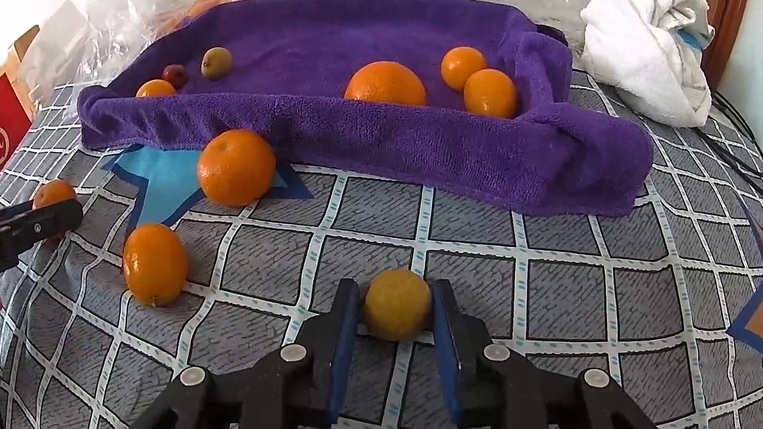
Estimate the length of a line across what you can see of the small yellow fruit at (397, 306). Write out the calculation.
Physical span ≈ 2.5 cm
Opposite edges: (397, 268), (397, 341)
Span in the image = 341 - 268 = 73 px
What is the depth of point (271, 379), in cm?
6.4
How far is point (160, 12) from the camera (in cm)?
28.5
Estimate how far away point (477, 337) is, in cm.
8.4
